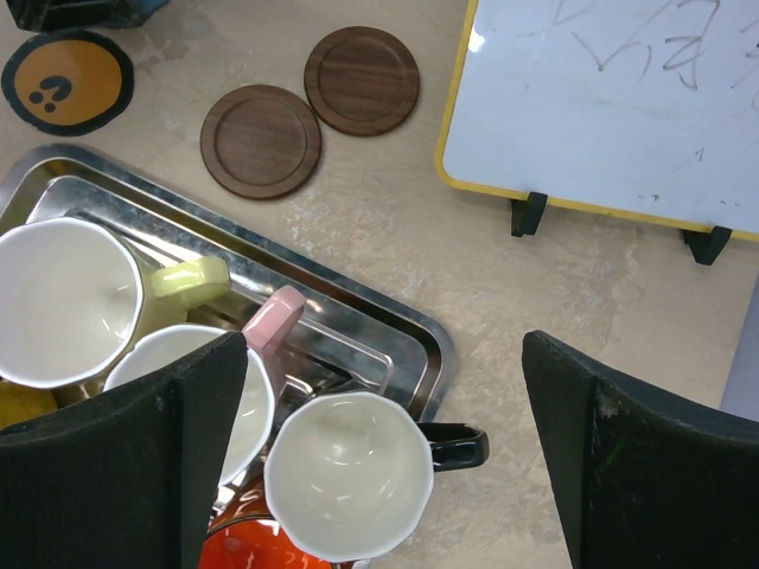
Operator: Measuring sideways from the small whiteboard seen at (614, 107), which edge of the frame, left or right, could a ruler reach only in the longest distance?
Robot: left
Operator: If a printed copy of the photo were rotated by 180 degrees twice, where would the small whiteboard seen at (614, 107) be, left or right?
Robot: right
